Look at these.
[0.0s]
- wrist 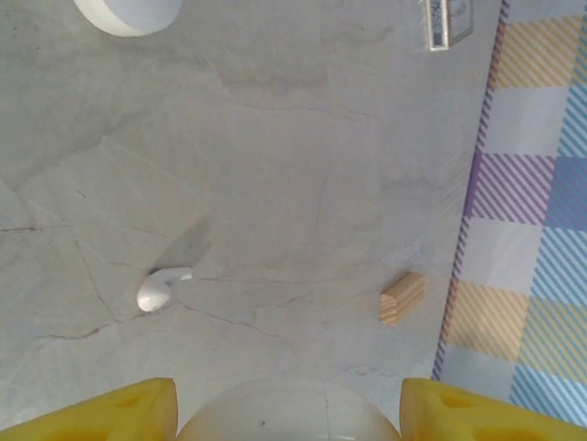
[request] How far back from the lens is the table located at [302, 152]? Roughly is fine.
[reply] In this image, the depth of the table located at [302, 152] is roughly 11 inches.
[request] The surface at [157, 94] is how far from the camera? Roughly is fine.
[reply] The surface at [157, 94] is at a depth of 8 inches.
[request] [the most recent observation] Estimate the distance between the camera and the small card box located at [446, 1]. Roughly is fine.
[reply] Measured from the camera, the small card box located at [446, 1] is 15 inches away.
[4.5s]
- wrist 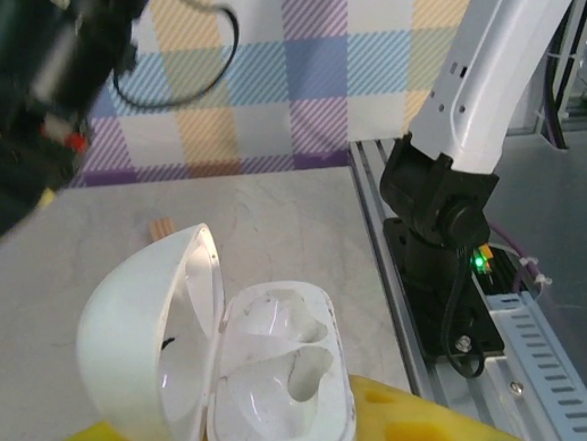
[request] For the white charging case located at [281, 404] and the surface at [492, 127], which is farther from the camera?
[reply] Ranking the white charging case located at [281, 404] and the surface at [492, 127] by depth, the farther comes out as the surface at [492, 127].
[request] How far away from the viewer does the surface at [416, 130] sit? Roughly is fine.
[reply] The surface at [416, 130] appears at a camera distance of 14 inches.
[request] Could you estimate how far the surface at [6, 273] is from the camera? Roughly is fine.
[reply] The surface at [6, 273] sits 20 inches from the camera.
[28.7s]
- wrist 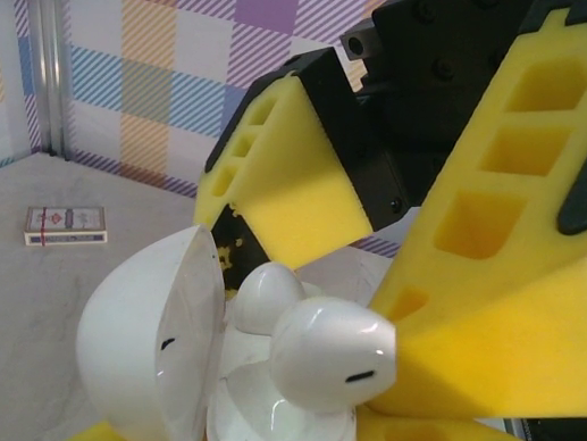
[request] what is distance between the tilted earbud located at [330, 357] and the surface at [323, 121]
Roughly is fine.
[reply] The real-world distance between the tilted earbud located at [330, 357] and the surface at [323, 121] is approximately 4 inches.
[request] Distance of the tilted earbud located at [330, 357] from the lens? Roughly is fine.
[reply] The camera depth at the tilted earbud located at [330, 357] is 2 inches.
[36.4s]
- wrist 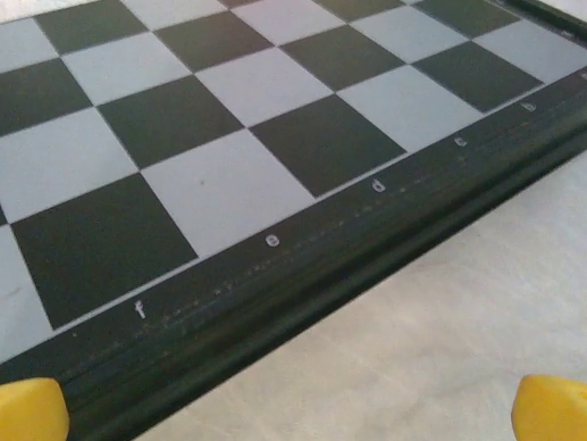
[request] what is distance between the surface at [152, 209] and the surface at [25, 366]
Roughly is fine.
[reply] The direct distance between the surface at [152, 209] and the surface at [25, 366] works out to 2 inches.
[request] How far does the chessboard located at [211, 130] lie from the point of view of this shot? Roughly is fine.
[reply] The chessboard located at [211, 130] lies at roughly 6 inches from the camera.
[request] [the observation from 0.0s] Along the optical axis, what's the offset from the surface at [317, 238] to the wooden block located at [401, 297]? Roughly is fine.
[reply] From the viewpoint, the wooden block located at [401, 297] is farther than the surface at [317, 238] by approximately 4 inches.
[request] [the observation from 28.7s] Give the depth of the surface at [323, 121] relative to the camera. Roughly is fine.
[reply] Relative to the camera, the surface at [323, 121] sits at a depth of 5 inches.
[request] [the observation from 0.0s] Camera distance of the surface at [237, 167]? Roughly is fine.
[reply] The estimated depth of the surface at [237, 167] from the camera is 10 inches.
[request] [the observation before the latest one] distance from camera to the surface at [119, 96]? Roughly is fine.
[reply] Judging by eye, the surface at [119, 96] is 29 inches from the camera.
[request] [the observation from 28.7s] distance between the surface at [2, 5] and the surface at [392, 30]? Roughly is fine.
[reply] The distance separating the surface at [2, 5] and the surface at [392, 30] is roughly 28 inches.
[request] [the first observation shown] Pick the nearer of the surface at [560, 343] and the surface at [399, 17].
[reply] Of the surface at [560, 343] and the surface at [399, 17], the lower depth value goes to the surface at [399, 17].
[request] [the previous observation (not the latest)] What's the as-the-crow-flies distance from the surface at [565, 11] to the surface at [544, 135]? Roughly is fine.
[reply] distance from the surface at [565, 11] to the surface at [544, 135] is roughly 1 inch
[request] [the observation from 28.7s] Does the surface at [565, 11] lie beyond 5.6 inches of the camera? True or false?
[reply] False.
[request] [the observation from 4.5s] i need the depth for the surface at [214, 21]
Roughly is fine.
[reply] Relative to the camera, the surface at [214, 21] sits at a depth of 24 inches.
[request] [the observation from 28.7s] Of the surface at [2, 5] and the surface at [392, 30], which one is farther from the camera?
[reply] Depth comparison of the surface at [392, 30] and the surface at [2, 5]: the farther is the surface at [2, 5].
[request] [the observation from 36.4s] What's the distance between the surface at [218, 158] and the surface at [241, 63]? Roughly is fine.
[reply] From the surface at [218, 158] to the surface at [241, 63] it is 2 inches.
